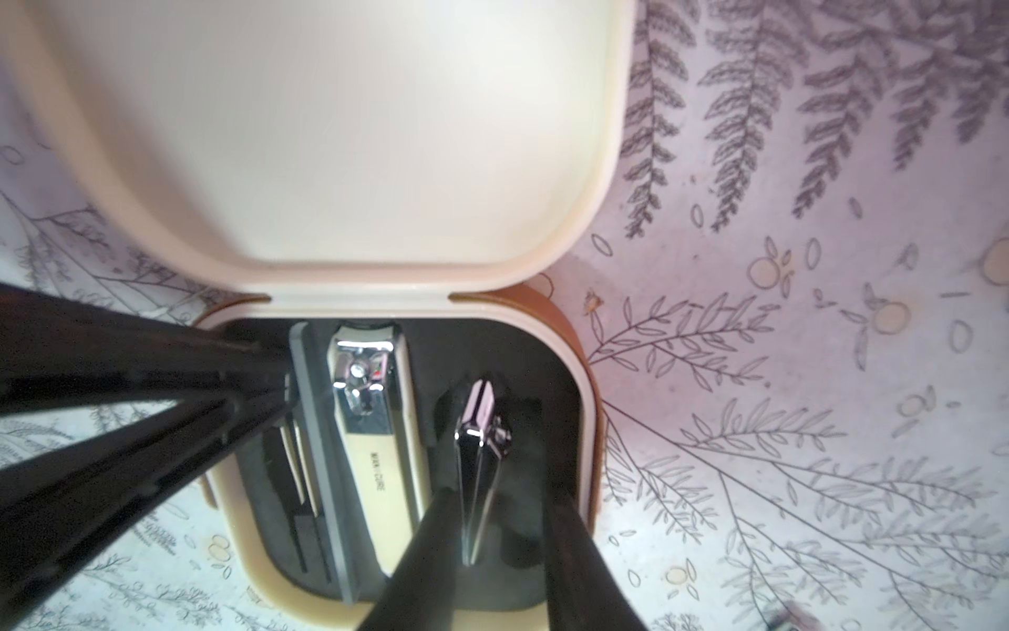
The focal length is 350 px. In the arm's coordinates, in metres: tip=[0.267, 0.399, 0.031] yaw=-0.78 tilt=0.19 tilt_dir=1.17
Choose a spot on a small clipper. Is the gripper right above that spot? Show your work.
Small clipper: at (476, 436)
Going straight down, the gripper lands at: (502, 493)
Error right in the image ~ -0.006 m
Error up in the image ~ 0.025 m
Image right, in the arm's axes = (cos(yaw), sin(yaw)) = (cos(-0.78), sin(-0.78)) = (0.711, -0.703)
Image up, in the arm's axes = (-sin(yaw), cos(yaw)) = (0.703, 0.711)
Move = error right * image right + error up * image up = -0.006 * (0.711, -0.703) + 0.025 * (0.703, 0.711) = (0.013, 0.022) m
Goal = tip + move = (0.267, 0.399) + (0.013, 0.022) = (0.280, 0.421) m
Length of the move = sqrt(0.013**2 + 0.022**2) = 0.026 m
Lined up (within 0.02 m)? 0.026 >= 0.02, so no
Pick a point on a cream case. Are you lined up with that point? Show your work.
Cream case: at (339, 136)
Going straight down, the gripper lands at: (502, 493)
Error right in the image ~ -0.032 m
Error up in the image ~ 0.086 m
Image right, in the arm's axes = (cos(yaw), sin(yaw)) = (cos(-0.78), sin(-0.78)) = (0.711, -0.703)
Image up, in the arm's axes = (-sin(yaw), cos(yaw)) = (0.703, 0.711)
Move = error right * image right + error up * image up = -0.032 * (0.711, -0.703) + 0.086 * (0.703, 0.711) = (0.038, 0.084) m
Goal = tip + move = (0.267, 0.399) + (0.038, 0.084) = (0.305, 0.483) m
Length of the move = sqrt(0.038**2 + 0.084**2) = 0.092 m
Lined up (within 0.02 m)? 0.092 >= 0.02, so no
